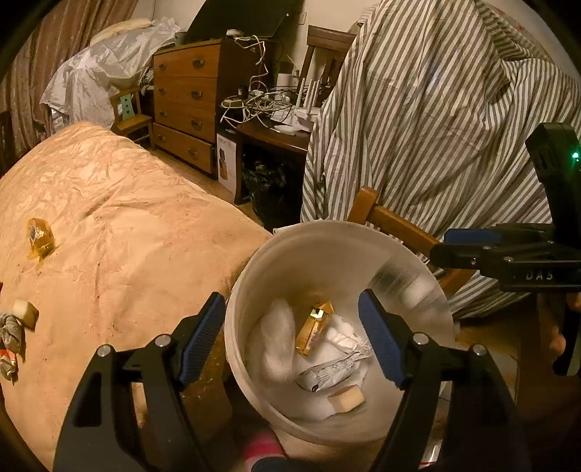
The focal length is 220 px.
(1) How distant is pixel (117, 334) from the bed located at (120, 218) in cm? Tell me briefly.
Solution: As the crow flies, the bed located at (120, 218) to pixel (117, 334) is 17.6 centimetres.
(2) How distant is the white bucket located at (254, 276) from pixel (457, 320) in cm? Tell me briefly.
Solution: As the crow flies, pixel (457, 320) to the white bucket located at (254, 276) is 98.1 centimetres.
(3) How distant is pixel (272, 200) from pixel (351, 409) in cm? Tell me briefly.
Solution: As the crow flies, pixel (351, 409) to pixel (272, 200) is 71.7 centimetres.
